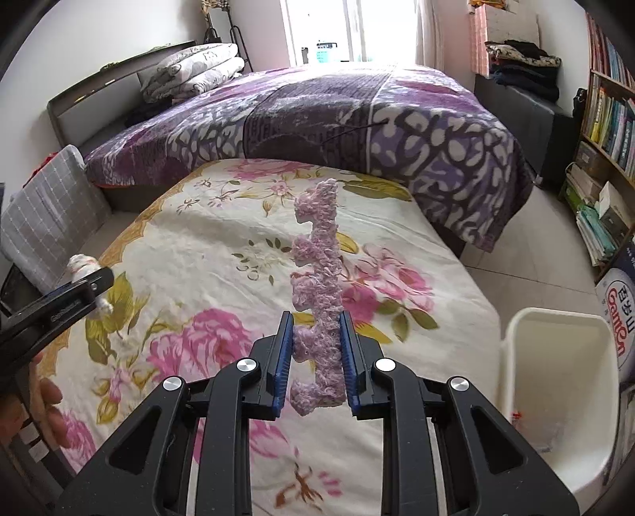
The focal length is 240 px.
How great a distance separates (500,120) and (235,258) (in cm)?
172.2

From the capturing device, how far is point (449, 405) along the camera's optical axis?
56 millimetres

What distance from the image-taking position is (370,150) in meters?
0.385

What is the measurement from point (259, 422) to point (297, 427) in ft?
0.102

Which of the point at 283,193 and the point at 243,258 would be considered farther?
the point at 283,193

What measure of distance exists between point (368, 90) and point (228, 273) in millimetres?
491

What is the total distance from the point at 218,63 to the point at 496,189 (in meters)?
1.858

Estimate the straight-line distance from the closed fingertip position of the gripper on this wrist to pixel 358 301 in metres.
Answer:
0.104

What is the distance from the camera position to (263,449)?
148mm

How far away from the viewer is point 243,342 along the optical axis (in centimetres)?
21.2

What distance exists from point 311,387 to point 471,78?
2516mm

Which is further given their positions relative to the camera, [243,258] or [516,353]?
[243,258]

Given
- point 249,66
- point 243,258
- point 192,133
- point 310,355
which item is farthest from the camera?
point 249,66

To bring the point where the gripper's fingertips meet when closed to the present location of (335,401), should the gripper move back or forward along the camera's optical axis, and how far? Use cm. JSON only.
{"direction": "back", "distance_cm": 2.8}

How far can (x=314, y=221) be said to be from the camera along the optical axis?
14.9 centimetres

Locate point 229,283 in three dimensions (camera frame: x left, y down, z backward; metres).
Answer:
(0.099, 0.026, -0.261)

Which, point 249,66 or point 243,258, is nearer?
point 243,258

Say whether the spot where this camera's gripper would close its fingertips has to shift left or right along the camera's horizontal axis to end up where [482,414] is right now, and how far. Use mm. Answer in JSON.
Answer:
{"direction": "right", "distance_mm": 46}

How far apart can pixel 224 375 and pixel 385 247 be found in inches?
9.29

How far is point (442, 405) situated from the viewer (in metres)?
0.060

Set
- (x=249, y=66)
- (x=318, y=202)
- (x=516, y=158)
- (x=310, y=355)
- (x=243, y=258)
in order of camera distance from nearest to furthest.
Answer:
1. (x=310, y=355)
2. (x=318, y=202)
3. (x=243, y=258)
4. (x=516, y=158)
5. (x=249, y=66)

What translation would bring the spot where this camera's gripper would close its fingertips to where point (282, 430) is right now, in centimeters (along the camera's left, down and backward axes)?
(2.9, 9.9, -2.9)

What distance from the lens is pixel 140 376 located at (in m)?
0.191

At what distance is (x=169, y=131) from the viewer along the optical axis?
1.787ft

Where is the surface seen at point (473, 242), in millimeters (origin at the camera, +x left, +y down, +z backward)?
(-260, -29, -351)

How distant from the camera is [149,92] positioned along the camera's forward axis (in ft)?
3.650

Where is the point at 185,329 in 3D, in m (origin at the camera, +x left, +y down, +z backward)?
(0.142, 0.074, -0.226)
